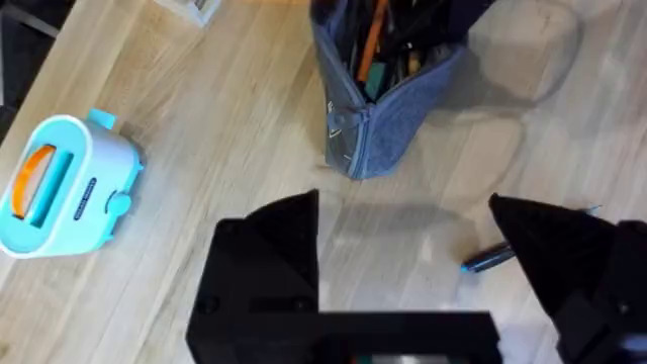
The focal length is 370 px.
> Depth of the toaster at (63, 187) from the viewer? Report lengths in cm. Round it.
33
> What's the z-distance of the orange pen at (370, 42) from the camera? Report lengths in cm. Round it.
37
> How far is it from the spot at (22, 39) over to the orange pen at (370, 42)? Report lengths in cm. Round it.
137
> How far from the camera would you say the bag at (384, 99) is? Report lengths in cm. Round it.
30
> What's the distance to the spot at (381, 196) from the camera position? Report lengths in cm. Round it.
39
